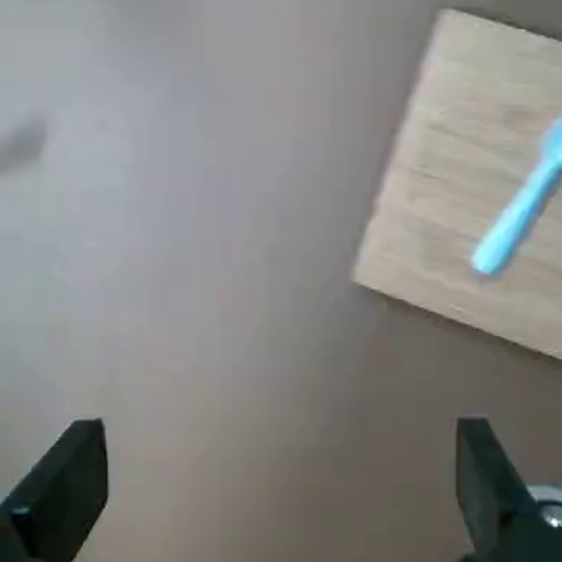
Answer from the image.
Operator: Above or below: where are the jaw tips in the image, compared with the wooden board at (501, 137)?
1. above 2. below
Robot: 2
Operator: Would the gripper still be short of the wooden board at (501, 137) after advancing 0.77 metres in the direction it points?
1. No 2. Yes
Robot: 1
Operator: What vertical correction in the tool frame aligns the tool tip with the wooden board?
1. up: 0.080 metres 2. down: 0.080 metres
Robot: 1
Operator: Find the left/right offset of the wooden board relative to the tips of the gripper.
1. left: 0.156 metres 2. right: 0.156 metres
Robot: 2
